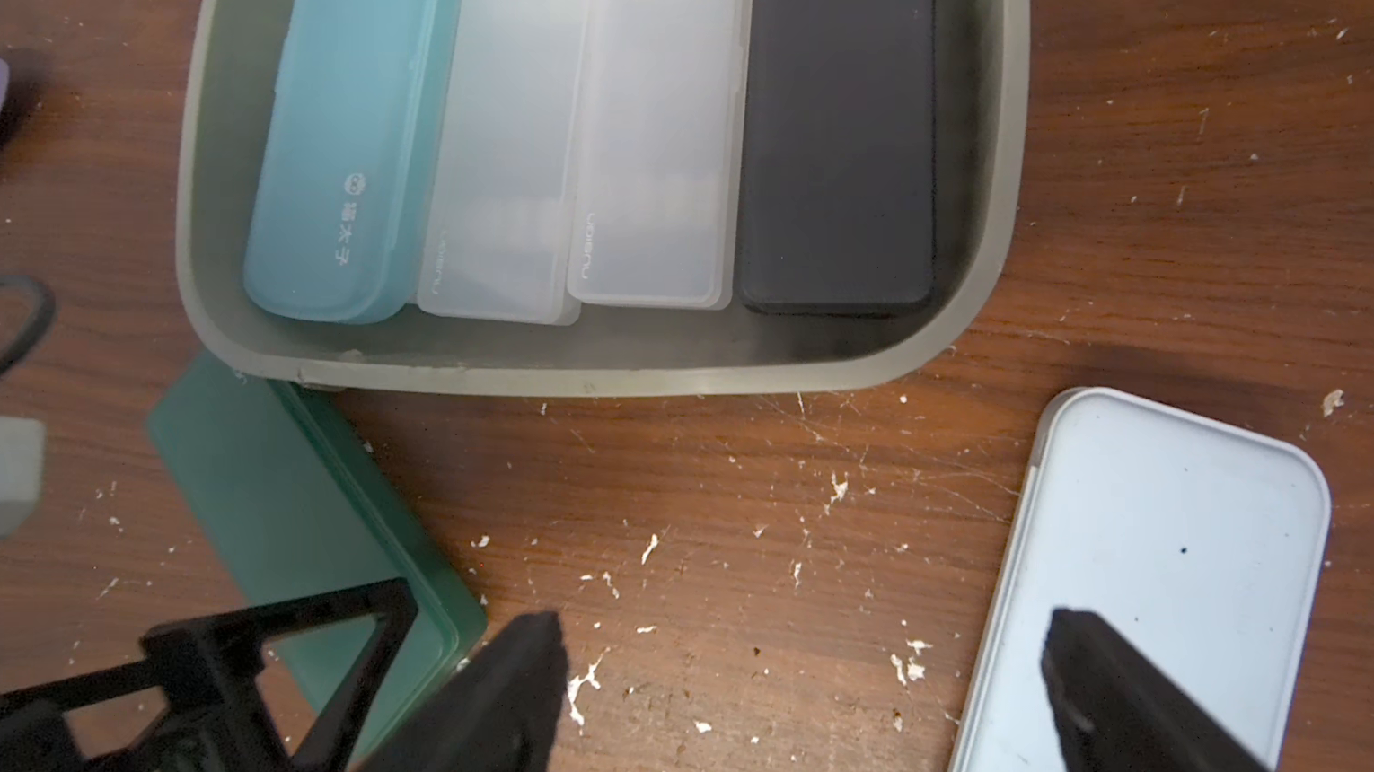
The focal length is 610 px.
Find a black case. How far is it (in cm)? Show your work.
Position in the image: (838, 185)
Edge pixels: (750, 39), (933, 40)
Apparent span = √((933 − 750)² + (40 − 39)²) = 183 px
Real span ≈ 7.0 cm
Distance from the camera = focal length × real span / apparent span = 610 × 7.0 / 183 = 23.3 cm
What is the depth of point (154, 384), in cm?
34.2
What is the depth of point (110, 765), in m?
0.149
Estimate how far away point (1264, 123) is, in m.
0.242
